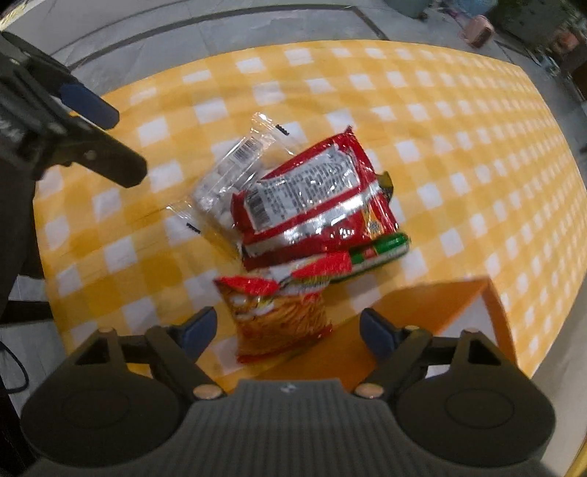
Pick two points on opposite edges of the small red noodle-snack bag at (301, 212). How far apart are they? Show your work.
True size: about 10.9 cm
Endpoints: (243, 239), (377, 177)
Size in pixels = sqrt((377 - 243)^2 + (239 - 177)^2) = 148 px
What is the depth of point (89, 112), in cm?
13.9
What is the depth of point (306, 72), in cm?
26.8
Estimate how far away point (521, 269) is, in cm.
28.4
